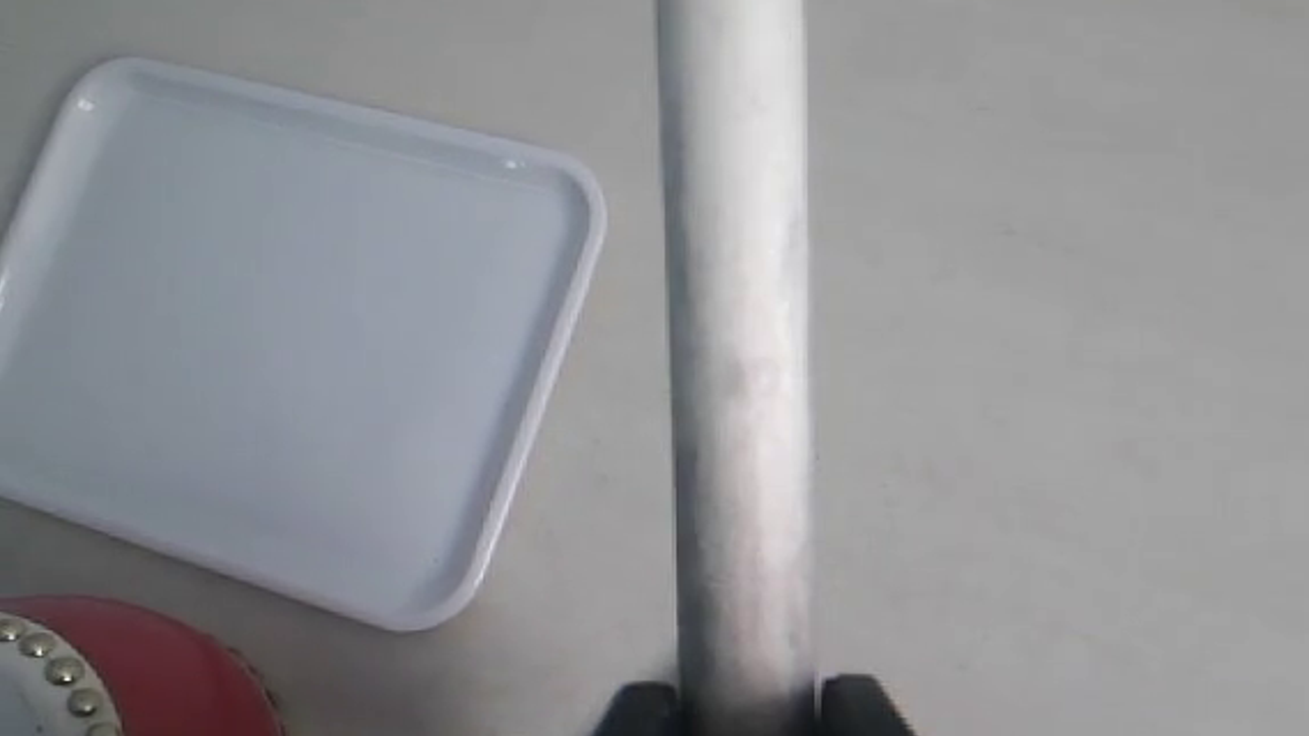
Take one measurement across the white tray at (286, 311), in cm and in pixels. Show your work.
Real size ≈ 19.7 cm
Edges: (193, 559), (349, 107)
Size in pixels = sqrt((349 - 193)^2 + (559 - 107)^2) = 478 px
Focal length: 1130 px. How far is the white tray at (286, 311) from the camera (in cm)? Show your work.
Depth = focal length * real size / size in pixels = 1130 * 19.7 / 478 = 46.6 cm
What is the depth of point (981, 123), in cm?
43.0
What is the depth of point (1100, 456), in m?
0.393
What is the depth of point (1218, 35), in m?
0.419
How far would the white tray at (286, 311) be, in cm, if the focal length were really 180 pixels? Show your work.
Depth = focal length * real size / size in pixels = 180 * 19.7 / 478 = 7.4 cm
